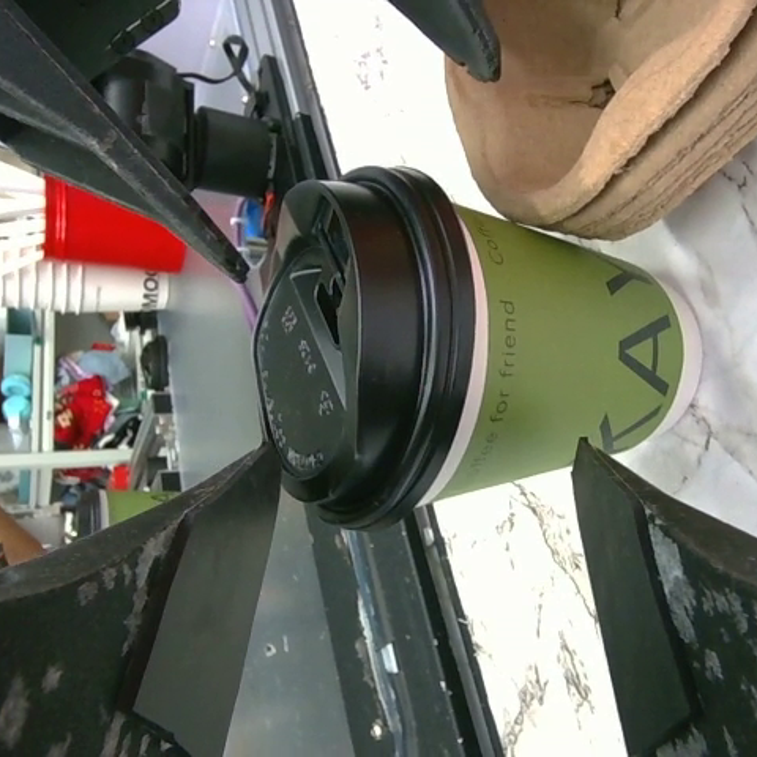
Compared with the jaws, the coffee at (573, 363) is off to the right.
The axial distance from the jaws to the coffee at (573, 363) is 0.8 in.
